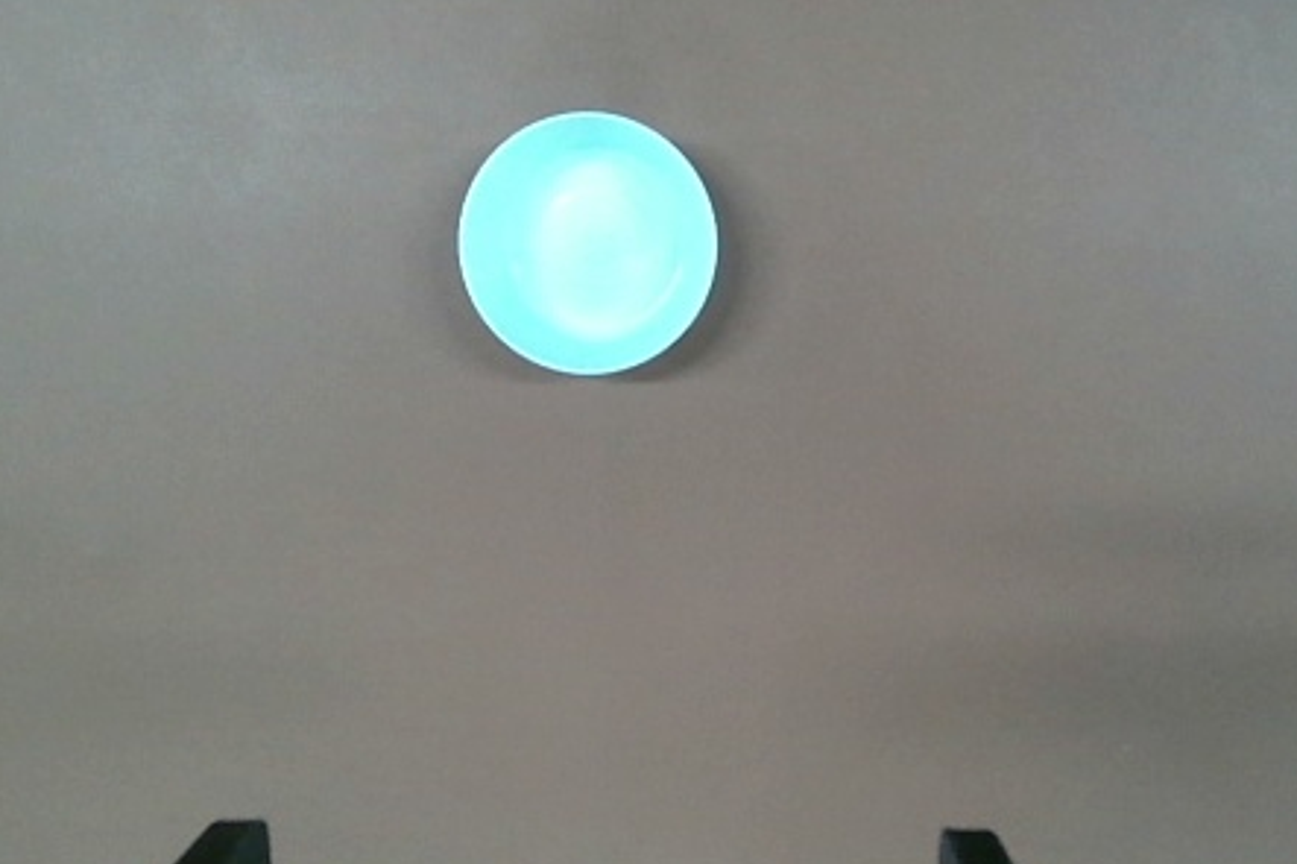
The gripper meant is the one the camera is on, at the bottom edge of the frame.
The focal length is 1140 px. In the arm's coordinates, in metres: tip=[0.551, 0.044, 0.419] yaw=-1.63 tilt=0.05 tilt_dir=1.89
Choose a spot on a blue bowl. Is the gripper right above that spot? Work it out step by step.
Blue bowl: at (587, 218)
Spot straight below the gripper: (700, 446)
Gap right in the image ≈ -0.054 m
Gap up in the image ≈ 0.115 m
Image right, in the arm's axes = (cos(yaw), sin(yaw)) = (cos(-1.63), sin(-1.63)) = (-0.059, -0.998)
Image up, in the arm's axes = (-sin(yaw), cos(yaw)) = (0.998, -0.059)
Move = gap right · image right + gap up · image up = -0.054 · (-0.059, -0.998) + 0.115 · (0.998, -0.059) = (0.118, 0.047) m
New position = tip + move = (0.551, 0.044) + (0.118, 0.047) = (0.669, 0.091) m
Distance to move = √(0.118² + 0.047²) = 0.127 m
Lined up (within 0.02 m)? 0.127 ≥ 0.02, so no
